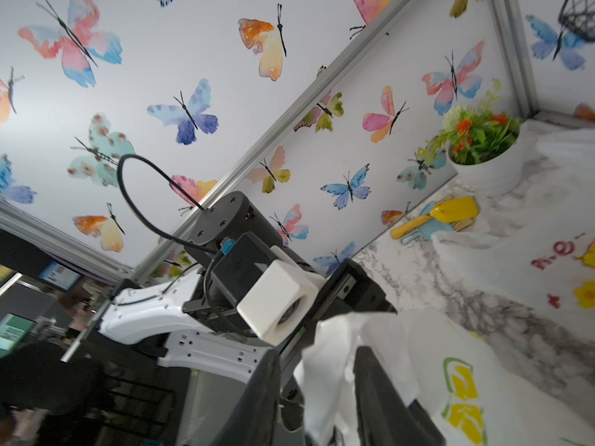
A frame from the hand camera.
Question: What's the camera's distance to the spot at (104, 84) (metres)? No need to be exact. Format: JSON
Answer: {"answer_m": 0.51}

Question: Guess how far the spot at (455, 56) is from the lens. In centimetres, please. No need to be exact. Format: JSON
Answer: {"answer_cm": 54}

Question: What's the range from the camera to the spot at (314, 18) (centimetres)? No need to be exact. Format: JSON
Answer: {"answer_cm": 49}

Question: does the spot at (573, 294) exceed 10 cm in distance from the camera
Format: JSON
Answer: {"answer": true}

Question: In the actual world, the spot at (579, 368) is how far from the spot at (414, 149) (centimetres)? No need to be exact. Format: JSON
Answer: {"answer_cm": 50}

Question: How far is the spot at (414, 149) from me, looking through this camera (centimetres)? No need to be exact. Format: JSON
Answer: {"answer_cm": 65}

